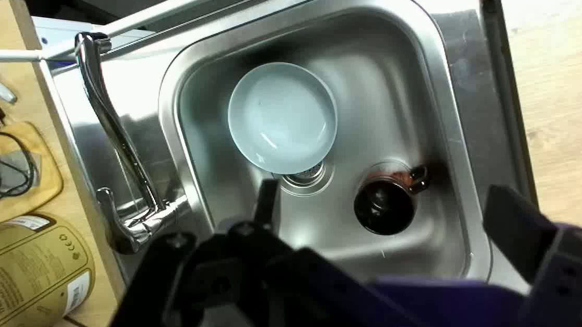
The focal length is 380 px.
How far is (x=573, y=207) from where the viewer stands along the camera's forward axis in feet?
1.516

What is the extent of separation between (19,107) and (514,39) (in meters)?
0.722

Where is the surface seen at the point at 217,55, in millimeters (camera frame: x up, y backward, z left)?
(151, -533, 102)

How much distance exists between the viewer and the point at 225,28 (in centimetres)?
52.8

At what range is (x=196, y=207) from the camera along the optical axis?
0.586 meters

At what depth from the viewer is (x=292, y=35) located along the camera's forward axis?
1.811 feet

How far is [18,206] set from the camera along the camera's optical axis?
654mm

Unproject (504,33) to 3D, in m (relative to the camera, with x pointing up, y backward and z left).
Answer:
(0.155, -0.447, -0.255)

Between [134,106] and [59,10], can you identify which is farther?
[59,10]

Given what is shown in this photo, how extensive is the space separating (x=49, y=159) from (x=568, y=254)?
0.697 meters

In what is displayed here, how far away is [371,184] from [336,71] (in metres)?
0.194

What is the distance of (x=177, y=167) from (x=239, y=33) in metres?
0.216

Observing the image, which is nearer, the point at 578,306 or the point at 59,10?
the point at 578,306

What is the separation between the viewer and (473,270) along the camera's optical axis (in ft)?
1.618

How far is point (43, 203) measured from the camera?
642 mm

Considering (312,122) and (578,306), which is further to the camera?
(312,122)

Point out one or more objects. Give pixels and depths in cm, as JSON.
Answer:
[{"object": "steel sink", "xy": [379, 70], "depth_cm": 60.1}, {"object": "wooden counter", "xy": [571, 107], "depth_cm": 44.1}, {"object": "brown mug", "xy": [383, 209], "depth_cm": 57.3}, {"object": "chrome faucet", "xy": [117, 133], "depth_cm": 47.2}, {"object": "white bowl", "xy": [282, 117], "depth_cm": 65.8}]

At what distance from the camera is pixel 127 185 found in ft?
2.053
